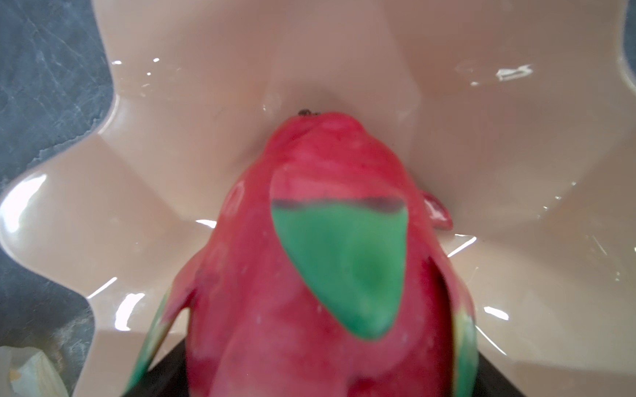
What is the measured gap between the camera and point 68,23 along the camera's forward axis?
138 millimetres

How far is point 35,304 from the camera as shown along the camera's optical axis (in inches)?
7.88

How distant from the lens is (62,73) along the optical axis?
14.7cm

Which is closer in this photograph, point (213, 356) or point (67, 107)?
point (213, 356)

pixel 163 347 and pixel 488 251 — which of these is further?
pixel 488 251

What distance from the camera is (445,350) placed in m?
0.06

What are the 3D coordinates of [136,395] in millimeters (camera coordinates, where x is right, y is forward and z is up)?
(-45, 61, -46)

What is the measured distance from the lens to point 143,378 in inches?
2.60

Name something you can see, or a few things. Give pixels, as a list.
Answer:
- peach wavy-edged plate (194, 139)
- red dragon fruit (309, 290)

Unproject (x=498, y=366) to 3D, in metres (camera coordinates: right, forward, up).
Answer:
(0.105, 0.141, -0.091)

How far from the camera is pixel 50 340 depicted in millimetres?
210

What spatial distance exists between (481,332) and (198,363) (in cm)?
14.7

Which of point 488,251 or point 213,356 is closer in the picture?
point 213,356

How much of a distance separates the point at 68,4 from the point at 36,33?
2.8cm

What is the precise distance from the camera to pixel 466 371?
0.06 m

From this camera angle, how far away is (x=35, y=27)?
142 millimetres

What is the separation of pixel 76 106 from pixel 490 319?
0.872ft
